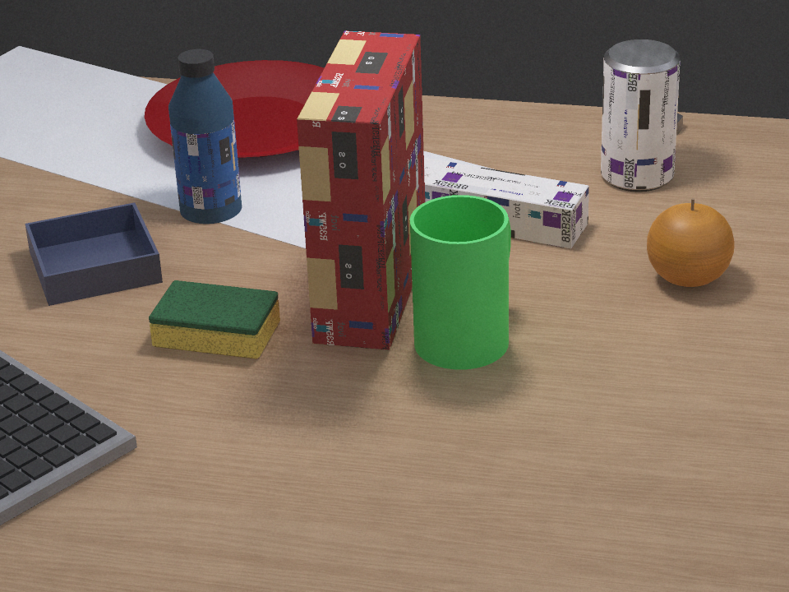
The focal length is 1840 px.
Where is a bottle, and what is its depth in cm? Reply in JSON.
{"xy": [204, 142], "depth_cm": 157.9}
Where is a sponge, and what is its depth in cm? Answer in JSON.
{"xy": [214, 319], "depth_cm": 143.7}
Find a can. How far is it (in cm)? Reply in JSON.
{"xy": [639, 114], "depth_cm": 160.0}
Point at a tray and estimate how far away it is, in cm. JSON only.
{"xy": [93, 253], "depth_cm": 158.0}
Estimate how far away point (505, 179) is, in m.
1.59
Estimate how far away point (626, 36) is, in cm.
207.2
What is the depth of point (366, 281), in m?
1.41
